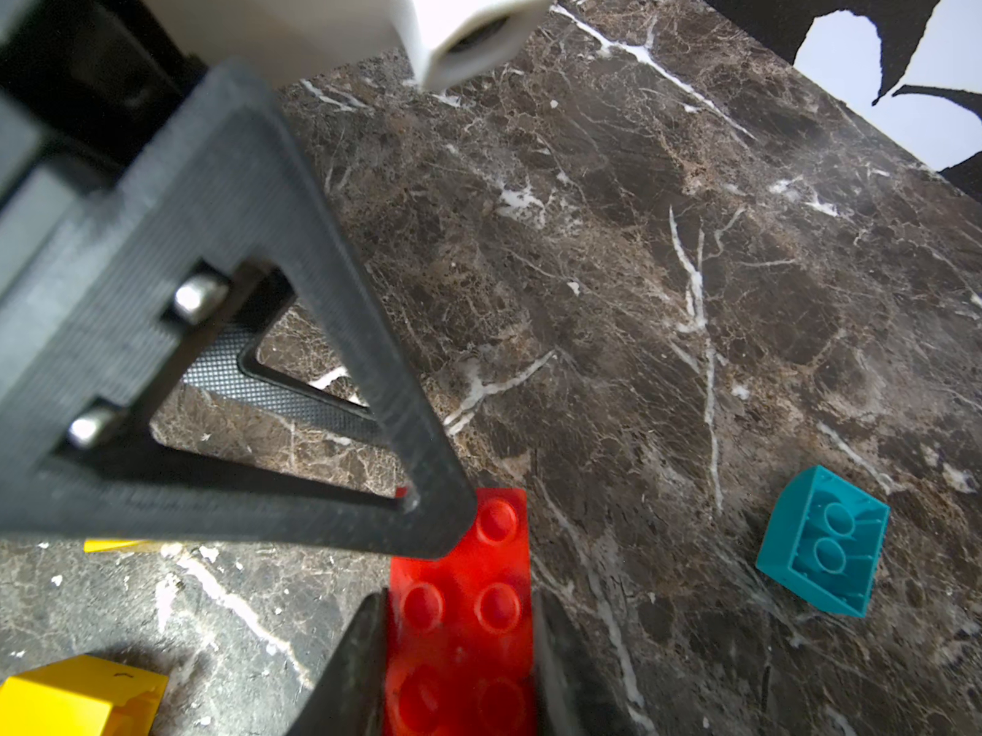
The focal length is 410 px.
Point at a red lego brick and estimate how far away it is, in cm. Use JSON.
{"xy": [460, 599], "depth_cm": 8.5}
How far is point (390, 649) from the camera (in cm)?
8.4
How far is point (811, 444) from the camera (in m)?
0.211
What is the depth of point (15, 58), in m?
0.045
